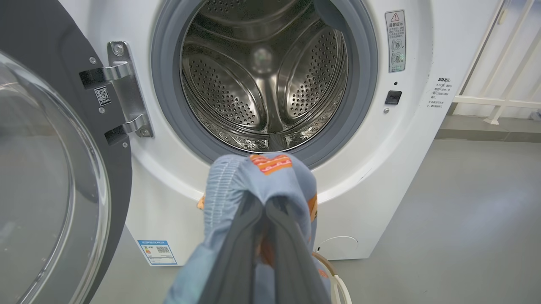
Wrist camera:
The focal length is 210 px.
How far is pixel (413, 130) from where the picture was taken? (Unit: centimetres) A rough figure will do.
It's roughly 33 cm from the lens.

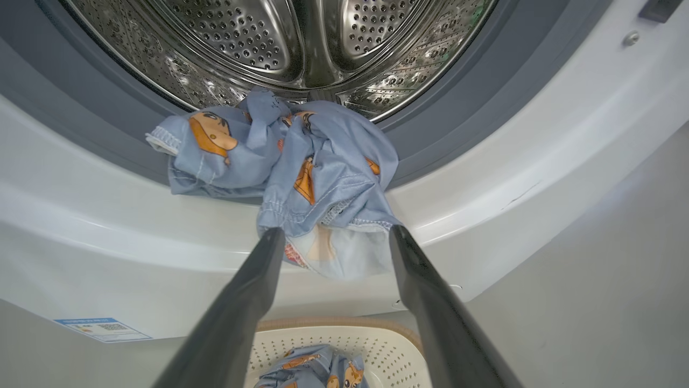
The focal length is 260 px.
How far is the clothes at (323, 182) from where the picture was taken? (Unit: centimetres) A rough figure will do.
It's roughly 17 cm from the lens.

